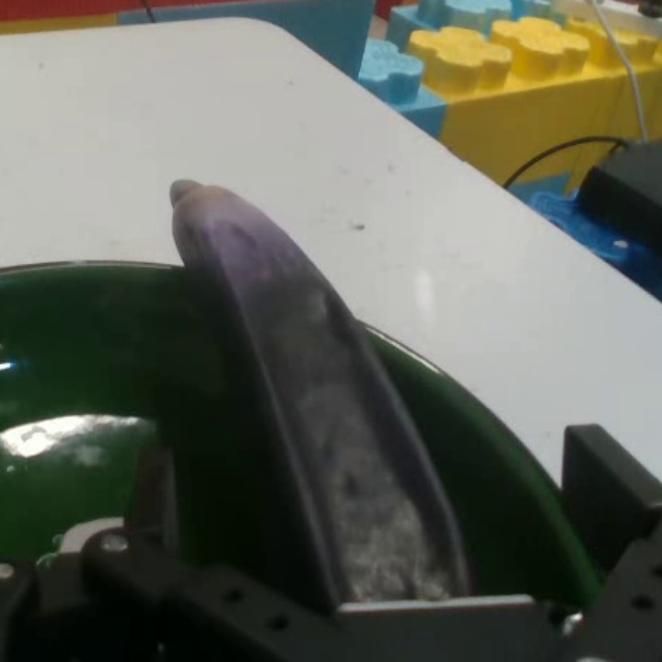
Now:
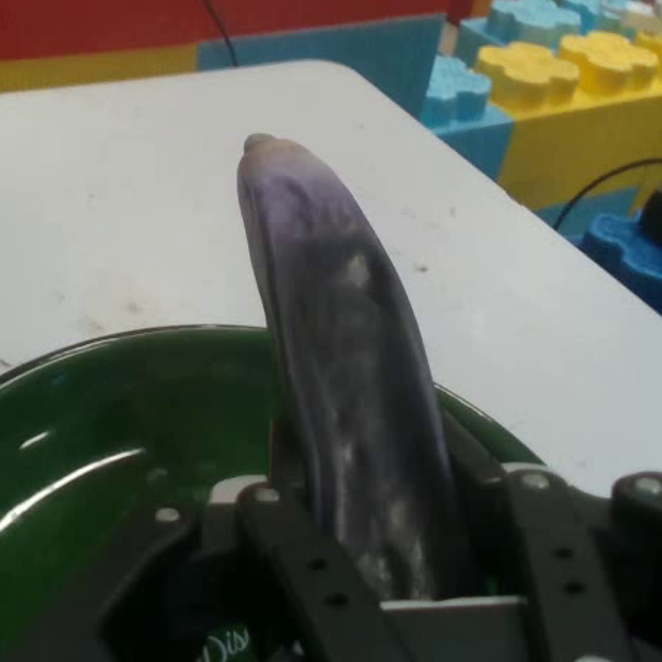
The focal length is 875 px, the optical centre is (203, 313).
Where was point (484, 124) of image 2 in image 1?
[416, 106]
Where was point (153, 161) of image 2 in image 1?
[58, 116]
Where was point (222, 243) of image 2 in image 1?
[135, 201]
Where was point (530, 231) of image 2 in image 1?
[474, 188]
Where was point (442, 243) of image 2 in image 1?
[379, 201]
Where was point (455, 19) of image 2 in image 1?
[385, 8]
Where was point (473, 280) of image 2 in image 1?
[415, 240]
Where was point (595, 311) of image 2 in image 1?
[548, 270]
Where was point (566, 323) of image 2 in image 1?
[517, 282]
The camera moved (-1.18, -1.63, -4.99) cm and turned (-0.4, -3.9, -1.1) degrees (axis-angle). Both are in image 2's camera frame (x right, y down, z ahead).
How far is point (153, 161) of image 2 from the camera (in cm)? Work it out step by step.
Same point in image 1: (58, 116)
Lens distortion: small
With the camera's turn undone = (58, 116) rotated by (0.4, 3.9, 1.1) degrees = (122, 109)
Shift in y = 109 - 161 = -52 px
Pixels from centre = 109 - 313 = -204 px
Depth = (focal length * move down - pixels from centre * move ahead) / shift = (875 * (-1.63) - (-204) * (-4.99)) / (-52) = (-1426.25 - 1017.96) / (-52) = -2444.21 / (-52) = 47.0 cm
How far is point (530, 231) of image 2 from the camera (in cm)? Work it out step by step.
Same point in image 1: (474, 188)
Lens distortion: small
With the camera's turn undone = (474, 188) rotated by (0.4, 3.9, 1.1) degrees = (544, 185)
Shift in y = 185 - 231 = -46 px
Pixels from centre = 185 - 313 = -128 px
Depth = (focal length * move down - pixels from centre * move ahead) / shift = (875 * (-1.63) - (-128) * (-4.99)) / (-46) = (-1426.25 - 638.72) / (-46) = -2064.97 / (-46) = 44.9 cm
